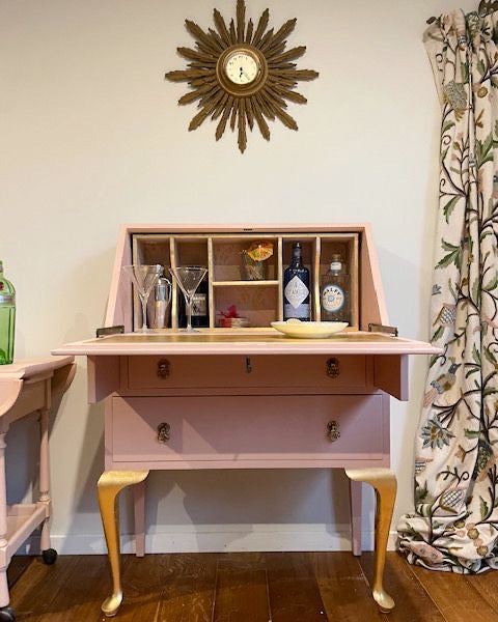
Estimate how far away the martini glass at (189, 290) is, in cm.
155.0
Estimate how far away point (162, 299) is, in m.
1.652
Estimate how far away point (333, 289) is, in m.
1.659
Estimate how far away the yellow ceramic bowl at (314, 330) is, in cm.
130.6
